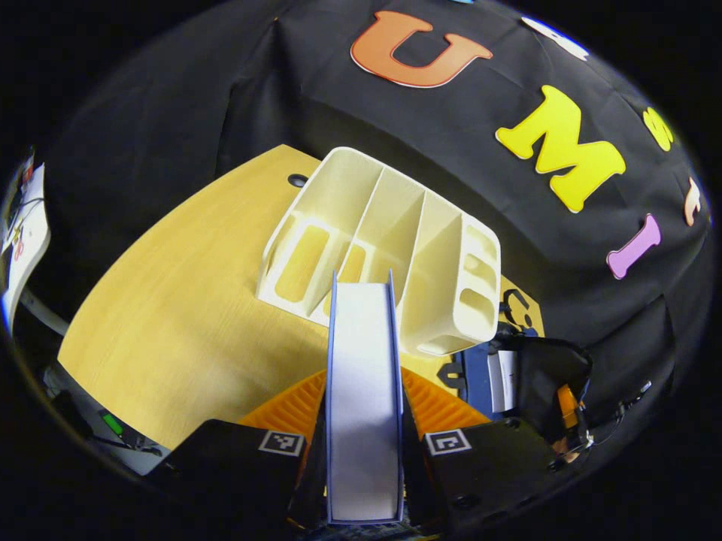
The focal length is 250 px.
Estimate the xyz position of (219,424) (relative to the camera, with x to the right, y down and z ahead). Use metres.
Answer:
(-0.055, 0.067, 0.061)

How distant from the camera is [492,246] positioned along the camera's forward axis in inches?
15.01

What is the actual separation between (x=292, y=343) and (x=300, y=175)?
1.344ft

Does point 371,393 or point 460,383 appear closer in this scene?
point 371,393

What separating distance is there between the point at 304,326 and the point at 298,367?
65mm

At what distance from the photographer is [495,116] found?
1.233ft

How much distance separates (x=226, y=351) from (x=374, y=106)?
2.004 ft

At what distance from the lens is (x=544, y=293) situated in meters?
0.69

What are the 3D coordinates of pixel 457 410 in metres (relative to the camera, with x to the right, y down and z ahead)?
(0.044, 0.073, 0.085)

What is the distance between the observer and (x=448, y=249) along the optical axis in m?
0.37

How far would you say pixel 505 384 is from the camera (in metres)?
0.37

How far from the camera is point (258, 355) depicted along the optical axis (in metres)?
0.25

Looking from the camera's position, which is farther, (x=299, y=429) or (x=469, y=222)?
(x=469, y=222)

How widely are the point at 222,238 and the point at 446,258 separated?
0.36 meters

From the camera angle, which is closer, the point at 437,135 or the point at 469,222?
the point at 469,222

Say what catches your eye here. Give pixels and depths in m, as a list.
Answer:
- book (363,376): 0.110 m
- bag (483,376): 0.390 m
- cream bookshelf (393,240): 0.426 m

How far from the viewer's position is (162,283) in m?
0.23

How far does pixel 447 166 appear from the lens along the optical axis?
508 mm
